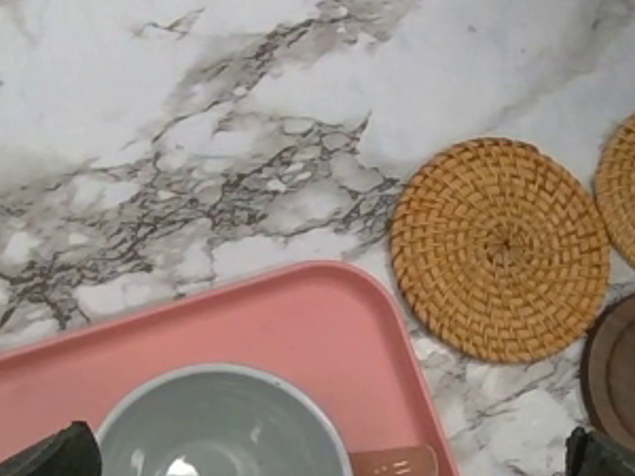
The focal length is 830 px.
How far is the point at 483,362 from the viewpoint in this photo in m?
0.371

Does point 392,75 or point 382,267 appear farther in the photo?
point 392,75

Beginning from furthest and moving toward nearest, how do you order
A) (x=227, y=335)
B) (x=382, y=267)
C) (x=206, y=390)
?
1. (x=382, y=267)
2. (x=227, y=335)
3. (x=206, y=390)

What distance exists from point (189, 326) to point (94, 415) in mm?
53

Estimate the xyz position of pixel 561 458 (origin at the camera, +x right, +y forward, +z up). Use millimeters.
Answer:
(111, 363, -100)

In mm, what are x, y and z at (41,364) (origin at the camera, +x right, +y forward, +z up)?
(-112, 338, -52)

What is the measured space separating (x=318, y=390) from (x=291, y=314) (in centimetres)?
3.5

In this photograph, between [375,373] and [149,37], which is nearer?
[375,373]

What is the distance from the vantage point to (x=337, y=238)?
37.8 cm

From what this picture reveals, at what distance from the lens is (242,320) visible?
357mm

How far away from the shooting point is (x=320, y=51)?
405mm

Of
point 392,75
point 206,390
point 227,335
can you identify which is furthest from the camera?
point 392,75

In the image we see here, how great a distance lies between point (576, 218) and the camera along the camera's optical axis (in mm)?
394

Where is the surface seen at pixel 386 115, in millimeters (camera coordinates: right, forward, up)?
(33, 400, 57)

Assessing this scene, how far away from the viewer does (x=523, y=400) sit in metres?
0.369

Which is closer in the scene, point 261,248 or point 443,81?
point 261,248

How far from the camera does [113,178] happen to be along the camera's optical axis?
370 mm

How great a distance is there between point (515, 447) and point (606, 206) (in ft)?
0.415

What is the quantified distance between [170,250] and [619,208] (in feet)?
0.702

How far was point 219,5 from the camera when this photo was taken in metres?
0.403

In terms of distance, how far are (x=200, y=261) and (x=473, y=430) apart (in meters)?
0.142

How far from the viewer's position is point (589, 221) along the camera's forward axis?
39.5 cm

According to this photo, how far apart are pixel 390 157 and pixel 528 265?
82 millimetres
